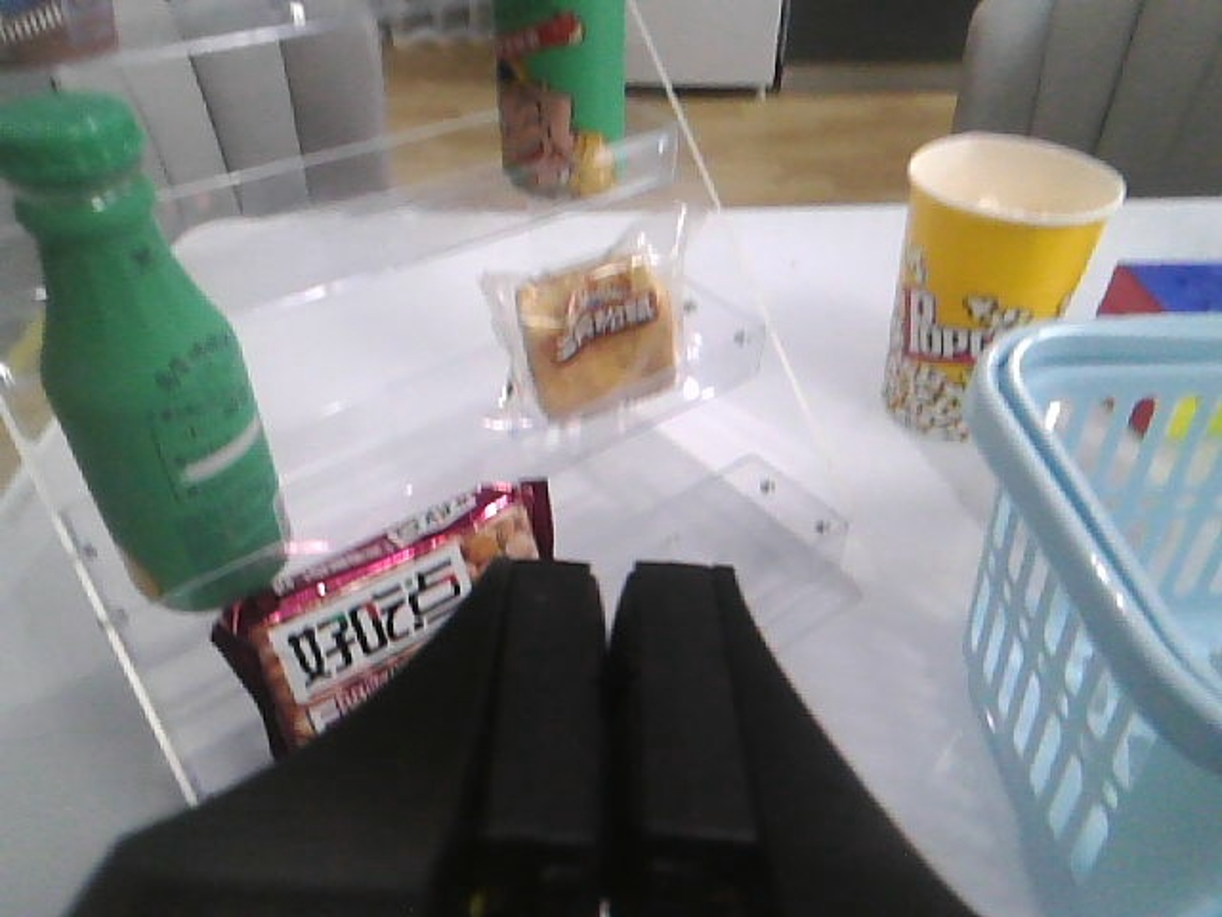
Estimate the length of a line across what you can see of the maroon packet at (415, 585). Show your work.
Physical size ≈ 14.0 cm
Endpoints: (246, 687), (549, 505)
Size in pixels = sqrt((549 - 246)^2 + (687 - 505)^2) = 353 px
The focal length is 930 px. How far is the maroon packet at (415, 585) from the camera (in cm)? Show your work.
Depth = focal length * physical size / size in pixels = 930 * 14.0 / 353 = 36.9 cm
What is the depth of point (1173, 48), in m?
1.487
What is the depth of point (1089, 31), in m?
1.504
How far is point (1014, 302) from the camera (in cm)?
55.2
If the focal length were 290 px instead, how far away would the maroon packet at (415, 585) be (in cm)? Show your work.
Depth = focal length * physical size / size in pixels = 290 * 14.0 / 353 = 11.5 cm
